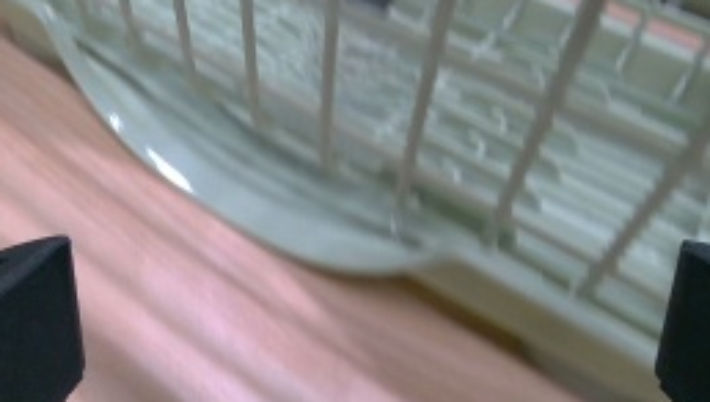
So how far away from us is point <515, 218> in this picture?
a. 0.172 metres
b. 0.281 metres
a. 0.172 metres
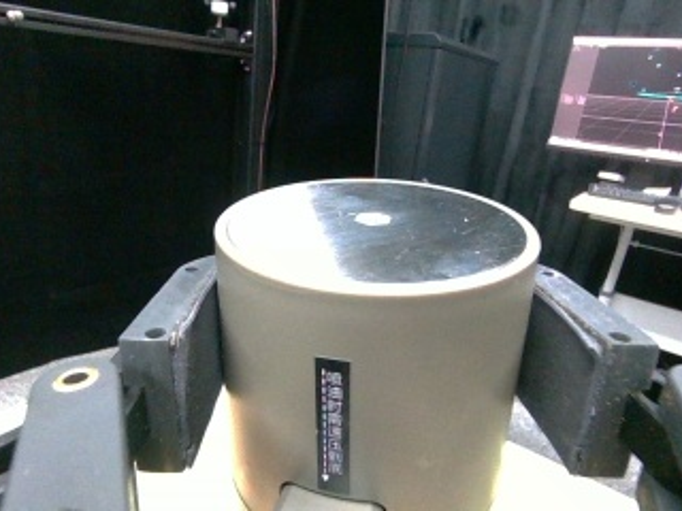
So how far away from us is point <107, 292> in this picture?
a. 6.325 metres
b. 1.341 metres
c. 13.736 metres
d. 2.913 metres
b. 1.341 metres
